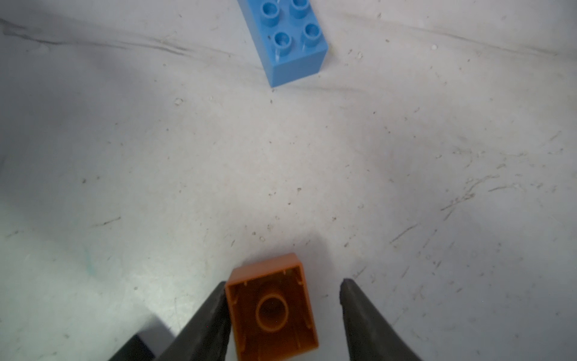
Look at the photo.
How far apart are pixel 378,294 and pixel 249,64 in real space, point to point?
0.140 metres

Need depth of pixel 374,185 from the camera.
0.117 metres

What's the distance from my viewpoint to pixel 405,172?
0.121 metres

For this image, determine the depth of pixel 119,67.
0.110 metres

Checking: how far is pixel 77,132 from pixel 405,172?
0.180 metres

Tell me the distance from the viewpoint to pixel 249,64.
0.119 metres

Guess how far pixel 77,132 is from the lens.
0.103 metres

Work out how far pixel 378,294 is from the camera's viewpoint.
0.109 metres

